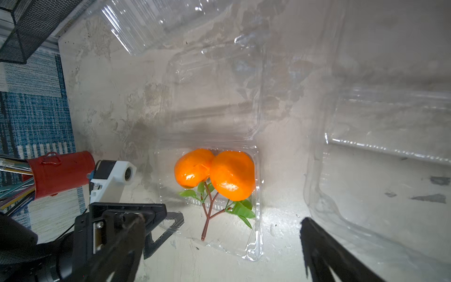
Judged by actual dimensions rather than image size, the smaller of the fruit at (232, 170) and the container at (212, 105) is the fruit.
Horizontally in the image, the stem at (204, 232) is, relative to the red bucket at (60, 171), to the right.
Relative to the fruit at (232, 170), the red bucket at (60, 171) in camera depth is farther.
With the red bucket at (60, 171) as the reference, the container at (212, 105) lies to the right in the picture.
For the container at (212, 105) to end up where the fruit at (232, 170) is, the camera-frame move is 1 inch to the right, 3 inches down and 3 inches back.
In image terms, the vertical direction the fruit at (232, 170) must move to reach the stem at (204, 232) is down.
